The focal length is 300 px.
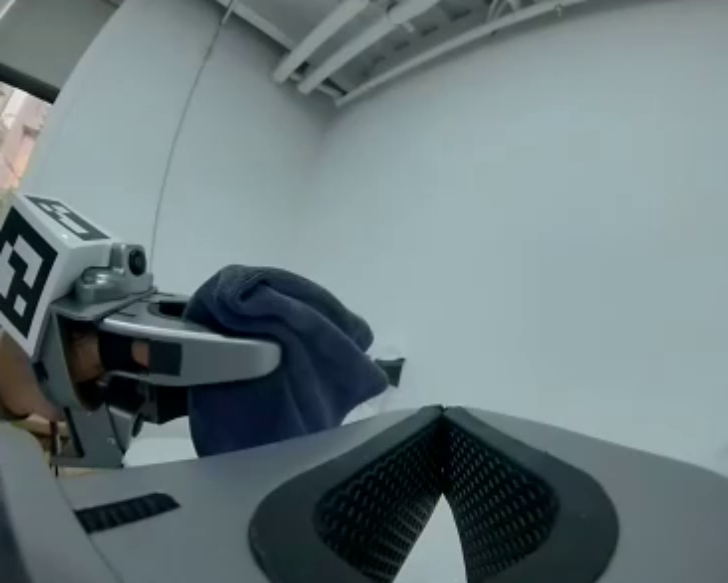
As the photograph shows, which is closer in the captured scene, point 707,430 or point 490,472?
point 490,472

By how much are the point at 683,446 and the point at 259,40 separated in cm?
263.6

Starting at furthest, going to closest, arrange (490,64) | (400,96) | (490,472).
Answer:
(400,96), (490,64), (490,472)

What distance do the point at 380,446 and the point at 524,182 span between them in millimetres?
913

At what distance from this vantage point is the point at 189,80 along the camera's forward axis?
1425mm

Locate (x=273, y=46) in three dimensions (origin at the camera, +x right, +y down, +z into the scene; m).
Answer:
(-0.681, -1.544, 1.637)

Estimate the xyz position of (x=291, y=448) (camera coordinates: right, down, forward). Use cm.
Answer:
(-2.3, 4.6, 8.6)

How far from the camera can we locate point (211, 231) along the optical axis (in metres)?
1.641

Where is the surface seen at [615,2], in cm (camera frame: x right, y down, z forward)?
(85.7, -108.1, 55.4)

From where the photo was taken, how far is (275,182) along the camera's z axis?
181.1cm

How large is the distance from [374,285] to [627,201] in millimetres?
910

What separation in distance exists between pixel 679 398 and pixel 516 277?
499 millimetres

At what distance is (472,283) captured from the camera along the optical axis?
0.853 m

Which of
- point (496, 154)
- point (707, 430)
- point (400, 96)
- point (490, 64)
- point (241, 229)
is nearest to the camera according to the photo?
point (707, 430)

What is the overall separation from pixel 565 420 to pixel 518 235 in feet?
1.670

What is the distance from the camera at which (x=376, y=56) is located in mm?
1709

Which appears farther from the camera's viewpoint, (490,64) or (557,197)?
(490,64)

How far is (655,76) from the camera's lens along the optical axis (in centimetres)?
46.6

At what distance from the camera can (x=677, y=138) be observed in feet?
1.408

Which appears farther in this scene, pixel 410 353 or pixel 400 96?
pixel 400 96

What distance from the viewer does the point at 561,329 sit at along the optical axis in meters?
0.624

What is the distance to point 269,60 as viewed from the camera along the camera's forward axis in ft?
5.409

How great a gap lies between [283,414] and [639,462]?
18.6cm
